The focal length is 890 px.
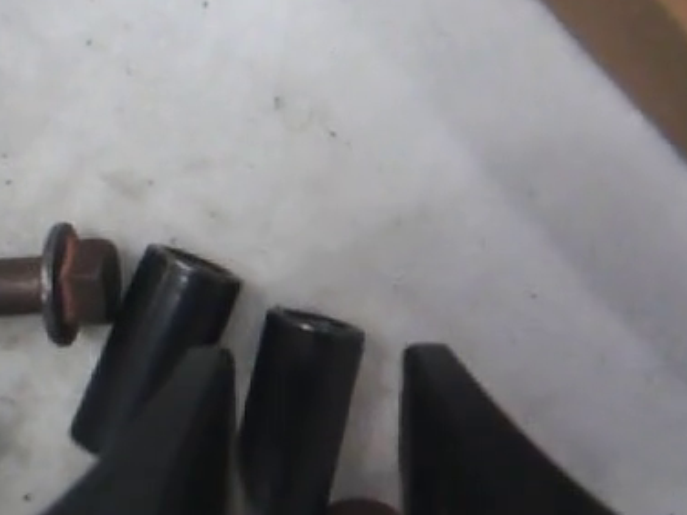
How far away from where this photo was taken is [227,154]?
0.525ft

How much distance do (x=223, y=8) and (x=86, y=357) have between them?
0.219 feet

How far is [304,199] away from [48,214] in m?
0.045

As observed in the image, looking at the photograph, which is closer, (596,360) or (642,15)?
(642,15)

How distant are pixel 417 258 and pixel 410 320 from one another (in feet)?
0.038

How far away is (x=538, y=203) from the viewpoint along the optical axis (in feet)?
0.553

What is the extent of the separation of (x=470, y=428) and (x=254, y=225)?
7.6cm

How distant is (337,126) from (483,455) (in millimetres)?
85

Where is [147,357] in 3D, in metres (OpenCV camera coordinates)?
(-0.032, 0.016, 0.146)

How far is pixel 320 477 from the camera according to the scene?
154mm

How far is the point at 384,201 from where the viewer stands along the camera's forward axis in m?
0.165

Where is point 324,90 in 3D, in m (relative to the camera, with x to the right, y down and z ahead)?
(-0.003, -0.031, 0.161)

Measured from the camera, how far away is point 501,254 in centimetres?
16.9

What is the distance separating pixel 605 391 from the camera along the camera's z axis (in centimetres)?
17.3

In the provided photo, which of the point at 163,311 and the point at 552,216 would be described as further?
the point at 552,216

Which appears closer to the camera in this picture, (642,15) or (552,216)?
(642,15)

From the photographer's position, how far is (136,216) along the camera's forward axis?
0.159 metres

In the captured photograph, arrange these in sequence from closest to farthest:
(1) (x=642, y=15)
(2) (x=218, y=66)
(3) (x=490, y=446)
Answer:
(3) (x=490, y=446) < (1) (x=642, y=15) < (2) (x=218, y=66)

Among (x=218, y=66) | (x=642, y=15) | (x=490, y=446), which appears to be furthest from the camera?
(x=218, y=66)

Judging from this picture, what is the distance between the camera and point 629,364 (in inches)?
6.84

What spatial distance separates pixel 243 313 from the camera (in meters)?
0.163

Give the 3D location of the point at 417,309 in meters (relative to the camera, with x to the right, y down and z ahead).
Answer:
(0.014, 0.009, 0.167)

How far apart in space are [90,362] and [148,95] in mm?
48
